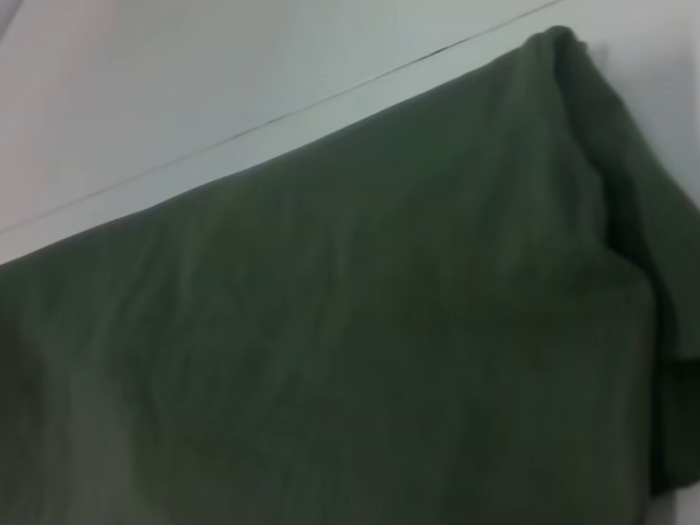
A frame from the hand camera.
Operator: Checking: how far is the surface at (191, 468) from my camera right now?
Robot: about 318 mm
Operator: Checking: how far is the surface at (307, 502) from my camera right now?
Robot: about 275 mm
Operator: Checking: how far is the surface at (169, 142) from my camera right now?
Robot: about 517 mm
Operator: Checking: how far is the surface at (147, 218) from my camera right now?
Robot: about 461 mm
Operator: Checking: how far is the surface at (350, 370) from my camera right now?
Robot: about 297 mm
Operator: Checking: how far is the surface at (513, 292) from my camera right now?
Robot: about 266 mm
